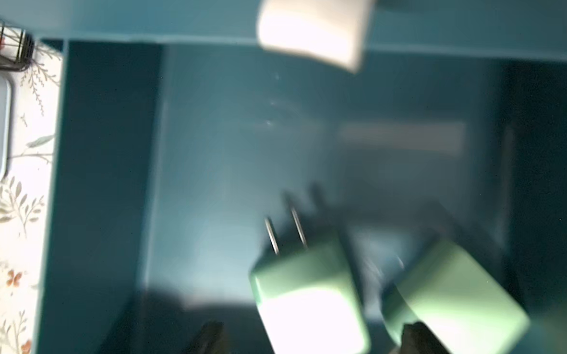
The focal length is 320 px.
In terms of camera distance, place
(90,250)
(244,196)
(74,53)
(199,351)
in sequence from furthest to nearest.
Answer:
(244,196)
(90,250)
(74,53)
(199,351)

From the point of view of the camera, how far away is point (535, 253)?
124 millimetres

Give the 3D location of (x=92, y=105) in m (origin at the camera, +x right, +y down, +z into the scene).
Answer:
(-0.071, -0.026, 0.130)

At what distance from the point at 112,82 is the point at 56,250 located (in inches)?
2.42

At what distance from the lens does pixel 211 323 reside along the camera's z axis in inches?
3.81

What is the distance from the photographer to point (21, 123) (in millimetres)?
276

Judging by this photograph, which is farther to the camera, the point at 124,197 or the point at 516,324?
the point at 124,197

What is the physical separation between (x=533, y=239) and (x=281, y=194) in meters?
0.113

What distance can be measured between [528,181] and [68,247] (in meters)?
0.186

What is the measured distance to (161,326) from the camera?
0.573 ft

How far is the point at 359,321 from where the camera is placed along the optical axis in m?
0.134

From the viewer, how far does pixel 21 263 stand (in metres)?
0.272

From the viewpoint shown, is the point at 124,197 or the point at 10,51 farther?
the point at 10,51

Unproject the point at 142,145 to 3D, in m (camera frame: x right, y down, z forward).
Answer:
(-0.066, -0.015, 0.163)

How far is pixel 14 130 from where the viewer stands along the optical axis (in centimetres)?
27.7

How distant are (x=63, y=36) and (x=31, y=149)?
218mm

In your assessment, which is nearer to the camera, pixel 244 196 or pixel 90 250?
pixel 90 250

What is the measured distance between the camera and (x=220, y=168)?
0.169 m

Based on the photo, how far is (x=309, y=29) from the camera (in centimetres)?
4.5

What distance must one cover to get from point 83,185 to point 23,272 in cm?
19.4

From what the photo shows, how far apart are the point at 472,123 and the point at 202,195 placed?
13.8cm

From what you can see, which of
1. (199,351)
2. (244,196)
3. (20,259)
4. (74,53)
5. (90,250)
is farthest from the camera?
(20,259)

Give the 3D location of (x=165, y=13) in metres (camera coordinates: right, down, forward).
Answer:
(-0.028, -0.037, 0.080)
